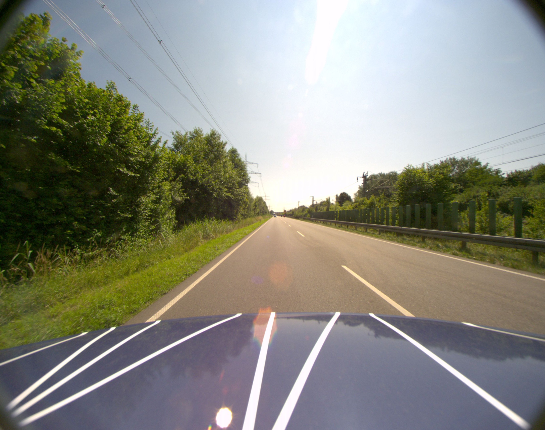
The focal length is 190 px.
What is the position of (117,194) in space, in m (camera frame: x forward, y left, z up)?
(7.80, 6.39, 0.90)

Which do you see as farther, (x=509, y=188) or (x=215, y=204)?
(x=509, y=188)

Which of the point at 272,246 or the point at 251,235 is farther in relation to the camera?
the point at 251,235

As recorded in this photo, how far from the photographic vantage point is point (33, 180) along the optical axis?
5.23 m

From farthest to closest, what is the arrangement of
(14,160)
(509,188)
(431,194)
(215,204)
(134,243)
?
1. (509,188)
2. (215,204)
3. (431,194)
4. (134,243)
5. (14,160)

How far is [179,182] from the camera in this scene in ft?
48.6

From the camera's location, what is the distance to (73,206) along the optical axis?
653 centimetres

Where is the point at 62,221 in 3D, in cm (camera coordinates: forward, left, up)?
(560, 619, -12)

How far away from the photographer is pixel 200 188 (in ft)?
51.6

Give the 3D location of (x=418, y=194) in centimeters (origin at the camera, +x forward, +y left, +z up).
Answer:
(1314, -997, 152)

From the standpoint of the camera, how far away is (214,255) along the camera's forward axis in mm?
7702

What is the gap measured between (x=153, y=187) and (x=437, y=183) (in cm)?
1756

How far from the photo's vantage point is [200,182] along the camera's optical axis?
51.1 ft

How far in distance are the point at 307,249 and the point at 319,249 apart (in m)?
0.59

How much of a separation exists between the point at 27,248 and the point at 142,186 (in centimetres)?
429

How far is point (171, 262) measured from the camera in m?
7.52

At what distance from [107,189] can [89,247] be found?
221cm

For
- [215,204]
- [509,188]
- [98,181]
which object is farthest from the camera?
[509,188]

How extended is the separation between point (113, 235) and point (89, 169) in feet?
8.51

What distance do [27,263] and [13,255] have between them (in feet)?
1.47

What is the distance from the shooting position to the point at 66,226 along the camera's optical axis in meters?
5.95

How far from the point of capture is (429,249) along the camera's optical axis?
821 cm

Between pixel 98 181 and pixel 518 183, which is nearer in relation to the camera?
pixel 98 181
